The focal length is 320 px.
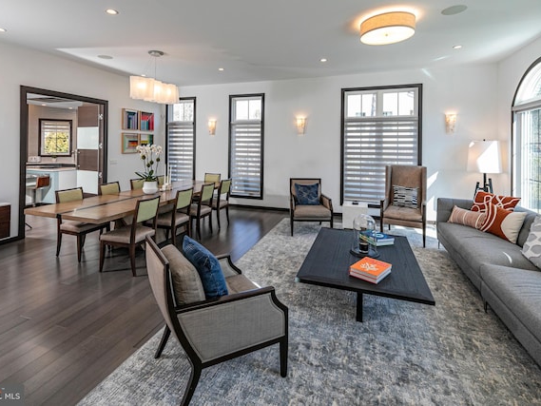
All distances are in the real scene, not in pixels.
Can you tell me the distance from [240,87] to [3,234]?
5.46 m

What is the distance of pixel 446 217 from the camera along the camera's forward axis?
449cm

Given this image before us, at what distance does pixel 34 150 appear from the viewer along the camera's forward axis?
30.0 ft

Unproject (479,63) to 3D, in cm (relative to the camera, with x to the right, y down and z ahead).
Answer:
(377, -252, 594)

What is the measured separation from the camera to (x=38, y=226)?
224 inches

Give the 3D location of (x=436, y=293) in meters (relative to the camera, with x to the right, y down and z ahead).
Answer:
(1.64, 0.89, 3.25)

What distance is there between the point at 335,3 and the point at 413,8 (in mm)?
875

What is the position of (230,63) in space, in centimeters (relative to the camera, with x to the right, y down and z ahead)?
(-74, -256, 592)

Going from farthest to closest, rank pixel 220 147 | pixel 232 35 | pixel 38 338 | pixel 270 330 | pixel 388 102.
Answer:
pixel 220 147 > pixel 388 102 > pixel 232 35 > pixel 38 338 > pixel 270 330

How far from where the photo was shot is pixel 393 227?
6096 millimetres

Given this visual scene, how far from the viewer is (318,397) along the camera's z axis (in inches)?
72.0

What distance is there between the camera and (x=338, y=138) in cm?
703

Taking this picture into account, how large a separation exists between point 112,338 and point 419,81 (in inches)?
263

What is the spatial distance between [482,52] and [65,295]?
669cm

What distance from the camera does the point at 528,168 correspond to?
5.25 metres

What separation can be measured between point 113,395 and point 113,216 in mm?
2007

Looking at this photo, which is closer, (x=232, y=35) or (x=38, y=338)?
(x=38, y=338)

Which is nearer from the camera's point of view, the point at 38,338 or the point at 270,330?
the point at 270,330

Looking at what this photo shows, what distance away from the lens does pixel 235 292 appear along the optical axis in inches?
85.4

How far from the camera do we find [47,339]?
2.32 meters

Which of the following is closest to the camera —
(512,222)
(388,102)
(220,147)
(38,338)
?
(38,338)

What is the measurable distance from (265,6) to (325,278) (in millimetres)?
2946

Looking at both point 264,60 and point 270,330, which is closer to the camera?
point 270,330
